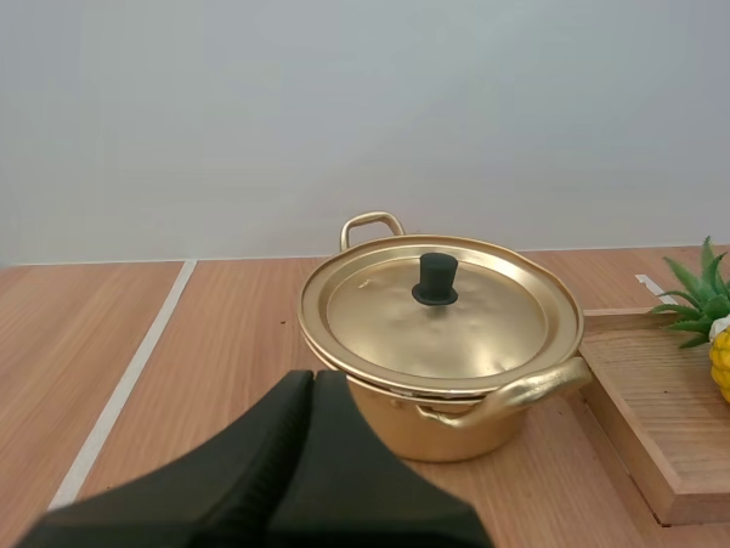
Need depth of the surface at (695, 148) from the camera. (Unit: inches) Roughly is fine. 18 inches
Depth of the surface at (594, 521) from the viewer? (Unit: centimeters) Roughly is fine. 24 centimeters
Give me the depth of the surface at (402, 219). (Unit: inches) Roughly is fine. 19 inches
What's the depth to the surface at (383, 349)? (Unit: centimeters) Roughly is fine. 26 centimeters
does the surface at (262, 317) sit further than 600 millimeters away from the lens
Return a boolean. false
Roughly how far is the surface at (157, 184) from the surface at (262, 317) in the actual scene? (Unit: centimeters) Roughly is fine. 17 centimeters
